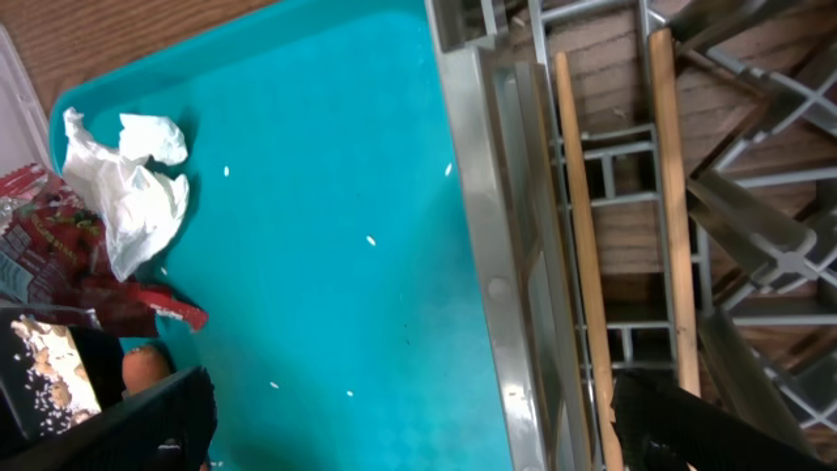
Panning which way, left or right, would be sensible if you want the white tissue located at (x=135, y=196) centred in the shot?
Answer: Left.
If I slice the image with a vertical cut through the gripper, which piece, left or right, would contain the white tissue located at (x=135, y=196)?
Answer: Left.
